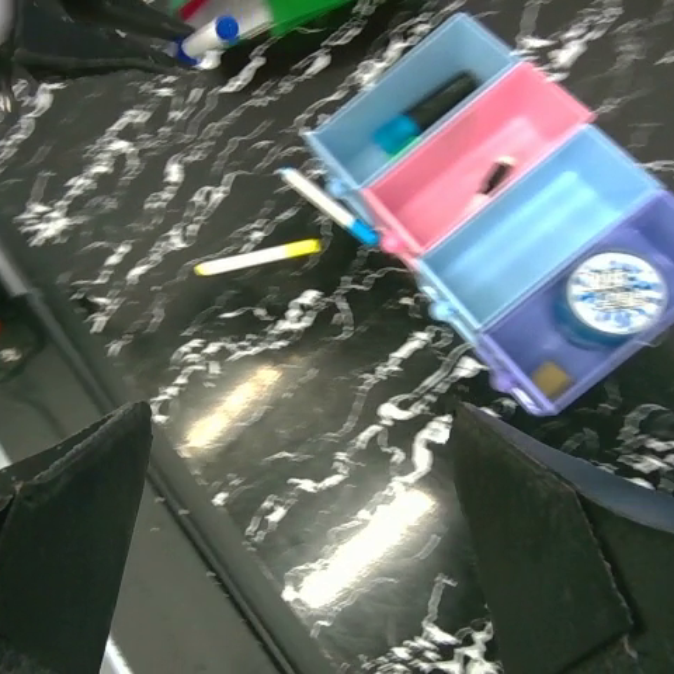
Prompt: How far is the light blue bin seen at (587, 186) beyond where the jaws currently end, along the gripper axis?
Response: Approx. 12.8 in

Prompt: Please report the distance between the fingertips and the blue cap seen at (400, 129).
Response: Approx. 17.0 in

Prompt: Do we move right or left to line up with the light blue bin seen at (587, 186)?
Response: Right

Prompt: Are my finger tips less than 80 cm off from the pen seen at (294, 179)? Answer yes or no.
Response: Yes

